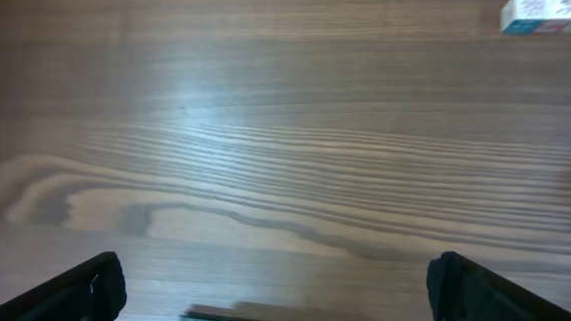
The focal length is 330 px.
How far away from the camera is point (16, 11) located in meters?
0.508

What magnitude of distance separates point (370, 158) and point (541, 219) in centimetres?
19.3

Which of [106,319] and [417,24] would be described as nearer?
[106,319]

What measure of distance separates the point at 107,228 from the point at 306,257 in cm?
26.8

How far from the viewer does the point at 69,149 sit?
461 millimetres

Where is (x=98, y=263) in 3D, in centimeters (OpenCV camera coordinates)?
(-4.9, 2.7, 8.4)

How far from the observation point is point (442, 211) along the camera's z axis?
14.75 inches

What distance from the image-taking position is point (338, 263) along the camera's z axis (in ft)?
1.262

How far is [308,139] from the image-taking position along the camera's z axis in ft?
1.341

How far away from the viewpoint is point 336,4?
1.399ft

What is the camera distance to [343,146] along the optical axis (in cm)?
40.1

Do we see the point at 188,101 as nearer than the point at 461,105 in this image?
No

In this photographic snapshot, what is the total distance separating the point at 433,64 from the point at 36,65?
567mm

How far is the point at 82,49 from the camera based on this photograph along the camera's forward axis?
0.479 metres

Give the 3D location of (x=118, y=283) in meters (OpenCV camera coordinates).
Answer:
(-0.048, 0.036, 0.094)

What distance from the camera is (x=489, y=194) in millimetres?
370

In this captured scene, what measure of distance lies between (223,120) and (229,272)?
0.628ft

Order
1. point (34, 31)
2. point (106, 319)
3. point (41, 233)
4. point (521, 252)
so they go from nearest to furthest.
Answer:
point (106, 319)
point (521, 252)
point (41, 233)
point (34, 31)

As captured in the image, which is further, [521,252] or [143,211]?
[143,211]

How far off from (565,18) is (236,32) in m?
0.381

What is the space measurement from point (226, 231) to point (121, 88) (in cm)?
25.4

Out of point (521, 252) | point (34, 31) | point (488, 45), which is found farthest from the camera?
point (34, 31)

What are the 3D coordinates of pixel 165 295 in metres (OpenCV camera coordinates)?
(-0.152, 0.170, 0.413)
